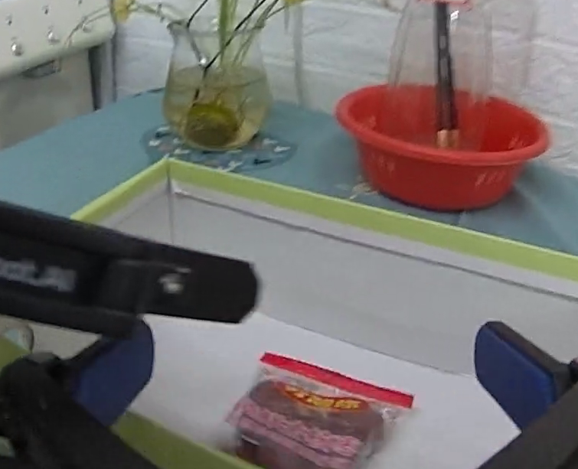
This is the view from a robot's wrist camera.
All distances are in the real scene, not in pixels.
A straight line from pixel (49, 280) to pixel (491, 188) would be 404 millimeters long.
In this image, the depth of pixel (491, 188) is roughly 442 millimeters.
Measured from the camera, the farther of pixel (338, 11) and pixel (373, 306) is pixel (338, 11).
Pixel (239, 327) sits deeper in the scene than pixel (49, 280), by 237 millimeters.
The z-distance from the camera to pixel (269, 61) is 656 millimeters.
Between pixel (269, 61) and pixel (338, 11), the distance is 111 millimeters.
